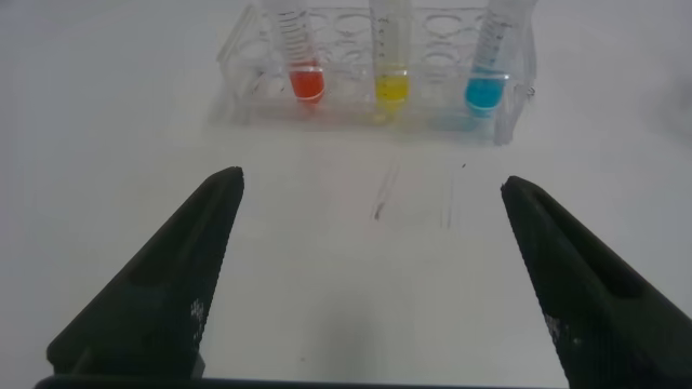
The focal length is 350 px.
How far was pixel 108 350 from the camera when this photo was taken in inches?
2.43

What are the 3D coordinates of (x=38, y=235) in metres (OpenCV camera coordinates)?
(-0.275, 0.033, 0.313)

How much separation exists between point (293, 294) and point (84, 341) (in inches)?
7.66

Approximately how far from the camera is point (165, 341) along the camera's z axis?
0.237 ft

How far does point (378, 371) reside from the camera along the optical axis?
0.711 feet

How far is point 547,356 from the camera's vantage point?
0.691 feet

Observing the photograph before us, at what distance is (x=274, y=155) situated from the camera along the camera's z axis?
318 millimetres

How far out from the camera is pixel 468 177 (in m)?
0.282

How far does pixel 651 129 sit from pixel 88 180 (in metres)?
0.507

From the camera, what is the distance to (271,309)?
0.249 m

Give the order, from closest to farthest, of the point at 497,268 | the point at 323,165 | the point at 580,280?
the point at 580,280 → the point at 497,268 → the point at 323,165

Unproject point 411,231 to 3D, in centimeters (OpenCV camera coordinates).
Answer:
(5.1, 2.5, 26.3)

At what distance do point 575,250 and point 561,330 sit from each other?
21 millimetres

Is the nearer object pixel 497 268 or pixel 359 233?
pixel 497 268

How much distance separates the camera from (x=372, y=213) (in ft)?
0.903

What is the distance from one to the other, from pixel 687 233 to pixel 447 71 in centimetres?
20.1

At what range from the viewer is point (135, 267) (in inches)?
3.09

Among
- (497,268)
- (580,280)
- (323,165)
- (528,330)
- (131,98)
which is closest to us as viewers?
(580,280)

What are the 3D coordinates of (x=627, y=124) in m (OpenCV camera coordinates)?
(0.239, -0.062, 0.292)

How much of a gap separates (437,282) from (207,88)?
31.6 cm

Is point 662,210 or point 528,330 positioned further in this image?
point 662,210

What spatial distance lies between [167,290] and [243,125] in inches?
11.34

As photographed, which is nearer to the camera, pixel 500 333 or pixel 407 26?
pixel 500 333
